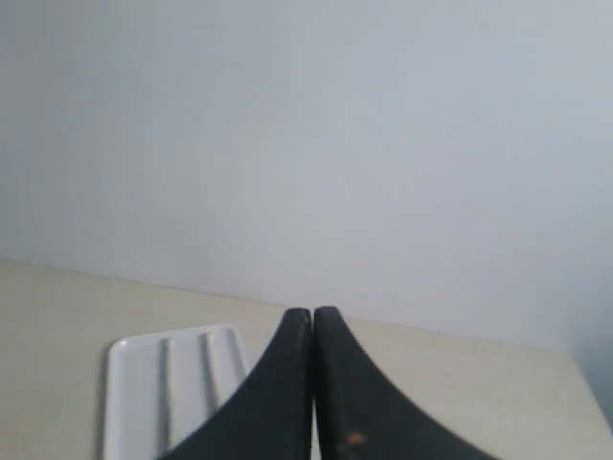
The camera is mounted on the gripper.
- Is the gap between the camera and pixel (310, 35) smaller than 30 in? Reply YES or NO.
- YES
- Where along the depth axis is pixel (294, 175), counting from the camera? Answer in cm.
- 74.0 cm
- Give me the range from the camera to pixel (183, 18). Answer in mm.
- 653 mm
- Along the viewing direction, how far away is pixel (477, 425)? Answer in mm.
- 678 mm
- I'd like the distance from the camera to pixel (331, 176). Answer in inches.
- 28.8 in
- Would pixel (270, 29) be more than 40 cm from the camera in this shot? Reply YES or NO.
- YES
